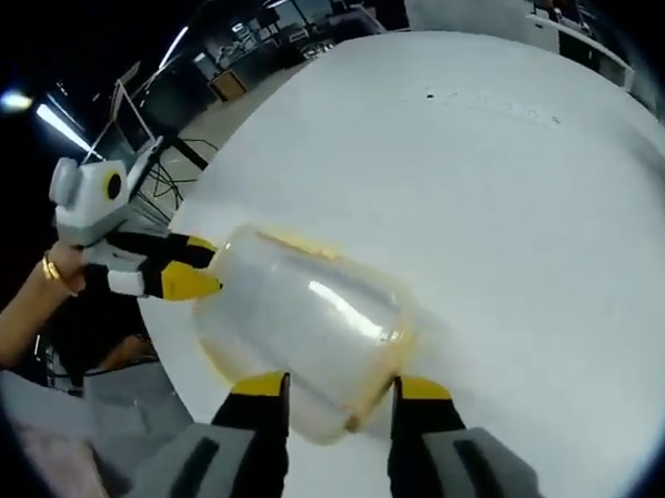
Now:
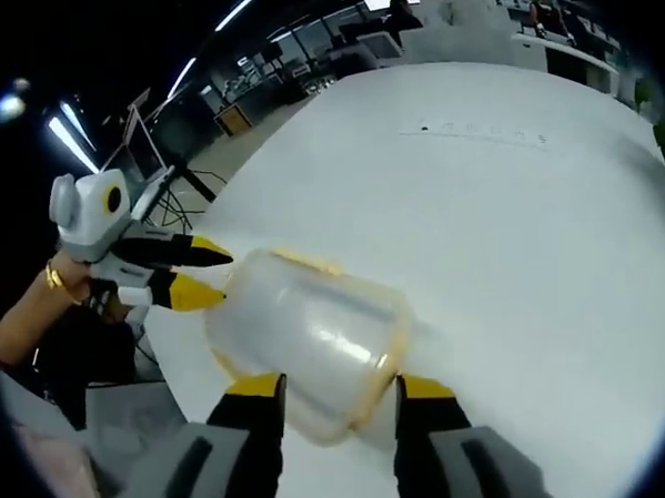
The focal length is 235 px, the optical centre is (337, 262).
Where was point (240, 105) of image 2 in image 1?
[235, 71]
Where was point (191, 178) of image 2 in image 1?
[182, 146]
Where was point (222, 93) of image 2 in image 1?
[216, 60]
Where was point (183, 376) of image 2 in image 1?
[177, 357]
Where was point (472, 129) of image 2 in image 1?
[480, 102]
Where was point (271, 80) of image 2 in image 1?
[267, 45]
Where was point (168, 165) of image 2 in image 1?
[156, 136]
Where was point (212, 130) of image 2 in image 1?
[205, 97]
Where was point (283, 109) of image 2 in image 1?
[280, 73]
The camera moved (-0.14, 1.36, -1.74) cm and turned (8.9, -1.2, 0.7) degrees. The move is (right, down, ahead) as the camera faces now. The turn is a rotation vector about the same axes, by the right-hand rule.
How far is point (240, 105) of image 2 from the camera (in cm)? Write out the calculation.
In image 1: (235, 71)
Lens distortion: too large to triangulate
Depth by eye ~ 325.3 cm
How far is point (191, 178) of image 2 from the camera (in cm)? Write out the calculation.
In image 1: (182, 146)
Lens distortion: too large to triangulate
Depth by eye ~ 68.4 cm
